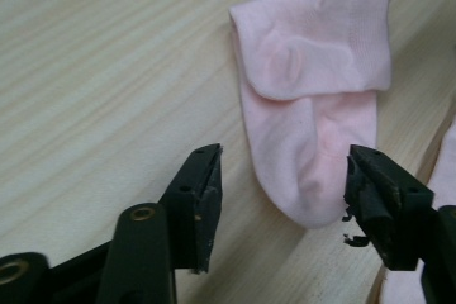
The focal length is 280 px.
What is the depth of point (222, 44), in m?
0.149
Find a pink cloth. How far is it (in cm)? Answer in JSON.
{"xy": [312, 51], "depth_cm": 13.8}
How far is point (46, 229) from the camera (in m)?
0.106
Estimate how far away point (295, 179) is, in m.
0.114
